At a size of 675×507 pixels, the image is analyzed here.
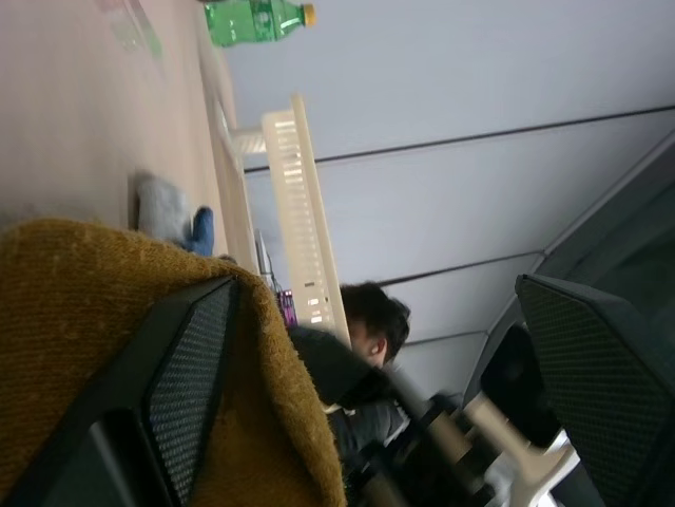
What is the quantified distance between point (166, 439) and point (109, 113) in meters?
0.163

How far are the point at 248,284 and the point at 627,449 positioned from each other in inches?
3.29

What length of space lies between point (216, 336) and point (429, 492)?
0.116 meters

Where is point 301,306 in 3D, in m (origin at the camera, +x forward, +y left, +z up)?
(0.457, 0.041, -0.056)

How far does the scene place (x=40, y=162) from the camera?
4.61 inches

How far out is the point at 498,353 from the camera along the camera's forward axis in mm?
179

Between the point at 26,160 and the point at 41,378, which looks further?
the point at 26,160

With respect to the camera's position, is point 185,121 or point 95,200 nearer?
point 95,200

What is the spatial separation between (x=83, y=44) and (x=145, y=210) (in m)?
0.070

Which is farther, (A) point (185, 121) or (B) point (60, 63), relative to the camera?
(A) point (185, 121)

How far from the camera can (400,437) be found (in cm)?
17.3

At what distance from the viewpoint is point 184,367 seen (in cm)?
6.8

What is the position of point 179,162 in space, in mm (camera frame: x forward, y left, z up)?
(283, 109, 65)

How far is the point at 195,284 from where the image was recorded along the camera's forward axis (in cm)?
9.3

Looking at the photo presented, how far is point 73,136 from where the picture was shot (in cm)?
14.0

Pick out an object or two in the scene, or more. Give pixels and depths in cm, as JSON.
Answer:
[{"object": "mustard sock", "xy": [94, 316], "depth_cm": 7.4}]

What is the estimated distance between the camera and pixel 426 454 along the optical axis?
0.161m

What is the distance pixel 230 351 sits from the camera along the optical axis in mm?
100
